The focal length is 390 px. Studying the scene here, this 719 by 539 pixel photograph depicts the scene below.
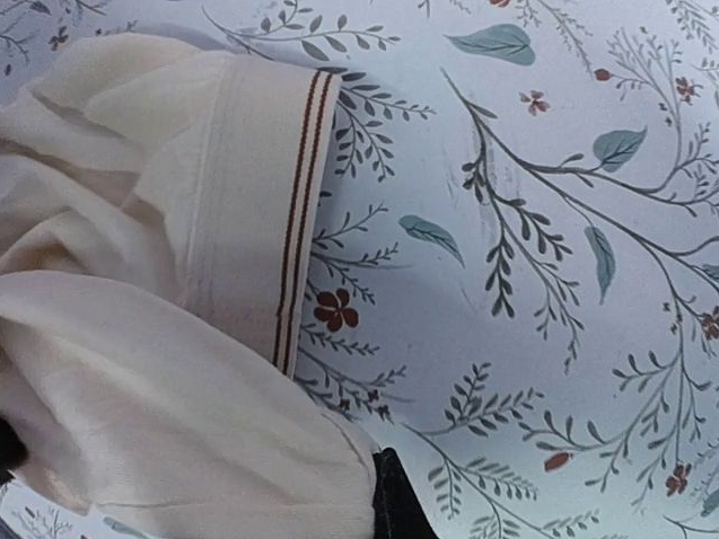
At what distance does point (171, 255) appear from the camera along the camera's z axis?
0.109 metres

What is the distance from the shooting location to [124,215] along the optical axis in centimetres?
11.0

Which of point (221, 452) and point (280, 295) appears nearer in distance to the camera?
point (221, 452)

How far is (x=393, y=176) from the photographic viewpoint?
0.400ft

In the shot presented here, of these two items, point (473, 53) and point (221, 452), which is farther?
point (473, 53)

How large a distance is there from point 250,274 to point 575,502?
15.3 centimetres

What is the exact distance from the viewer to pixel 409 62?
12.1cm

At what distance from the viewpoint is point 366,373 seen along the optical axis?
4.82 inches

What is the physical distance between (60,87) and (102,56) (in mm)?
22

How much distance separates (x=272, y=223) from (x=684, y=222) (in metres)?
0.159

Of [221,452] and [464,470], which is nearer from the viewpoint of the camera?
[221,452]

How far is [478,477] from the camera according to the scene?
121mm

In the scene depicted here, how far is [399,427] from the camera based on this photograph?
0.122m

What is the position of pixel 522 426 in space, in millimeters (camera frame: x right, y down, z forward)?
(58, 56, 121)

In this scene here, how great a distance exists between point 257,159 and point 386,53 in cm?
6.1

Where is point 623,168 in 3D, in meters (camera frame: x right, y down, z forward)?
(0.100, -0.038, 0.119)

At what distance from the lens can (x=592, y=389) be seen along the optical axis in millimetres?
120

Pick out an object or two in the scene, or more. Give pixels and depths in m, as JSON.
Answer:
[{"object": "waistband", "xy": [274, 202], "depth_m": 0.109}]
